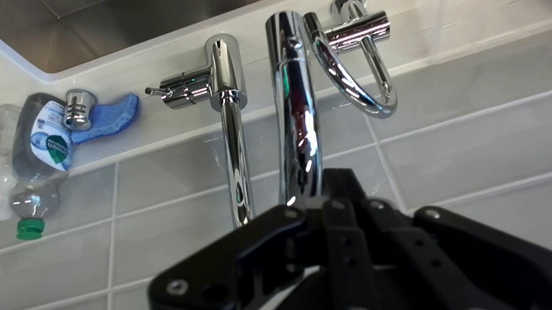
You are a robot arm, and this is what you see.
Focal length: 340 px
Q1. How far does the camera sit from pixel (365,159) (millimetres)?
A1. 459 millimetres

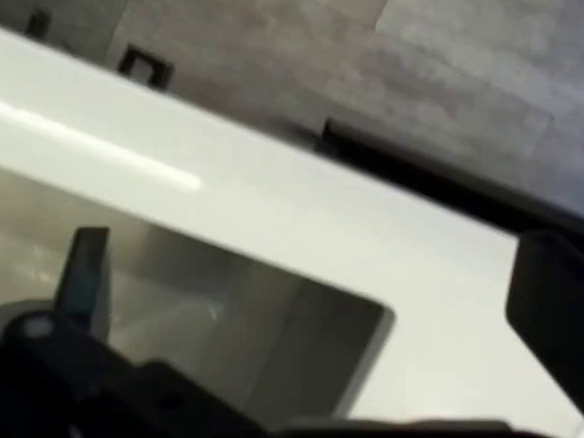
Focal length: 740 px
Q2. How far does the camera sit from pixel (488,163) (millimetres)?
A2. 1674 millimetres

